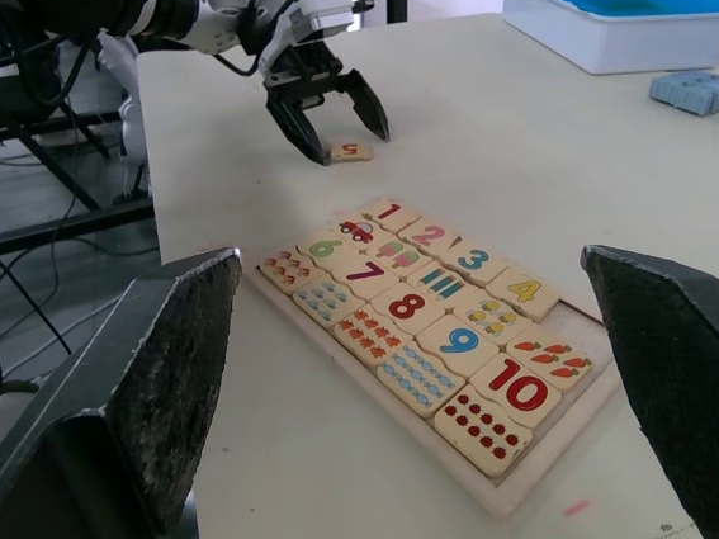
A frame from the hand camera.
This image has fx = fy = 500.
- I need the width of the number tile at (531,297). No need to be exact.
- Approx. 3 centimetres
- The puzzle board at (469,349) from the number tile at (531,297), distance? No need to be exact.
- Approx. 5 centimetres
